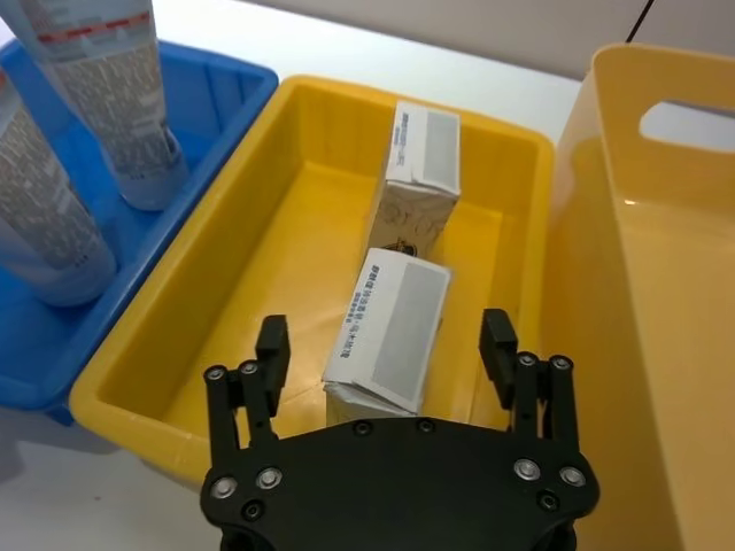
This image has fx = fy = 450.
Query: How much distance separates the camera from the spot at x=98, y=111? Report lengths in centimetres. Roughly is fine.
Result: 24 centimetres
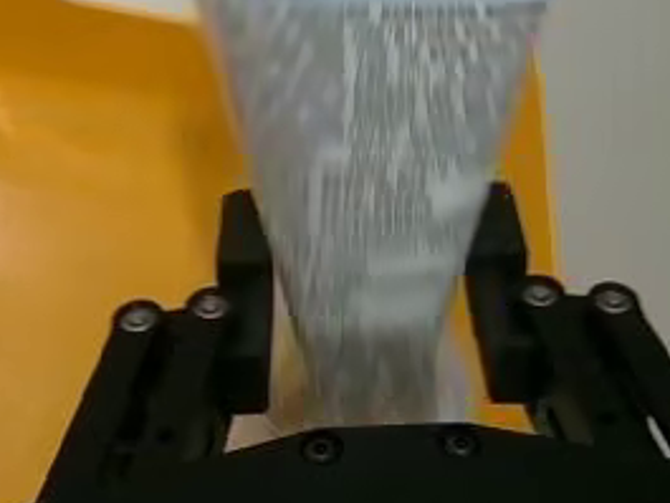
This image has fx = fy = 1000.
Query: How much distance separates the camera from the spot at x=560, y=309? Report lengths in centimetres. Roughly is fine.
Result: 16 centimetres
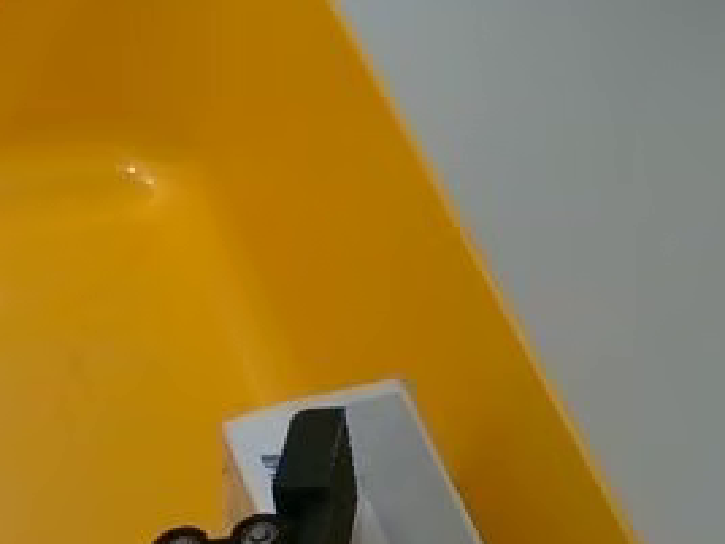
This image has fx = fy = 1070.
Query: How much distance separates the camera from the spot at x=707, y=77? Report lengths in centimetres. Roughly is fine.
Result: 47 centimetres
